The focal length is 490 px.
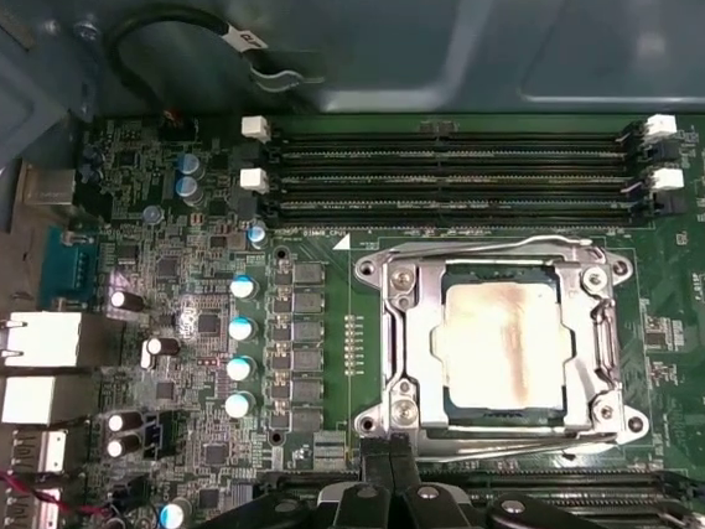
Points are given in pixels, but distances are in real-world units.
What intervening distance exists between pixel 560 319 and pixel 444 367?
1.77 inches

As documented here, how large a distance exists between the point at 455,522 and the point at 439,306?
3.34 inches

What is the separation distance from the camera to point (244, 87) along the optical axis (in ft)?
0.590

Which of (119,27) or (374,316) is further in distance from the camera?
(374,316)

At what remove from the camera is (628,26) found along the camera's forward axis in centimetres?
14.6

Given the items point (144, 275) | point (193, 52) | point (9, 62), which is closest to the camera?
point (9, 62)

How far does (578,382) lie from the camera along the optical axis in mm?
167

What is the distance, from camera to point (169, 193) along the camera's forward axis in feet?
0.623

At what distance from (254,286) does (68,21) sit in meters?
0.097

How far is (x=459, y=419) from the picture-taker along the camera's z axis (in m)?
0.169

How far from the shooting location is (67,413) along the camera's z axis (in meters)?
0.157

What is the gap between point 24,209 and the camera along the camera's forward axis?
0.163m

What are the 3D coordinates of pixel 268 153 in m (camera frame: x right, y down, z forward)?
(-0.030, -0.040, 0.179)

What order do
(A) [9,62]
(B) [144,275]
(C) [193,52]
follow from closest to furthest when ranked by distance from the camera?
(A) [9,62] → (C) [193,52] → (B) [144,275]

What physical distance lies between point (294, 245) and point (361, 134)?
0.050m

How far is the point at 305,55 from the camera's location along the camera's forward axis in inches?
6.49

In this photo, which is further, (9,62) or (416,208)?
(416,208)

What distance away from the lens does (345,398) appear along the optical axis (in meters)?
0.174

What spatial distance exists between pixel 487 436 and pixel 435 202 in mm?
86

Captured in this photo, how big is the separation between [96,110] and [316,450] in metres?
0.155

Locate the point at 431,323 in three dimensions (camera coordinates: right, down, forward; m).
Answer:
(0.028, 0.021, 0.172)

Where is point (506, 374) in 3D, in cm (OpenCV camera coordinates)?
(5.3, 3.8, 16.7)
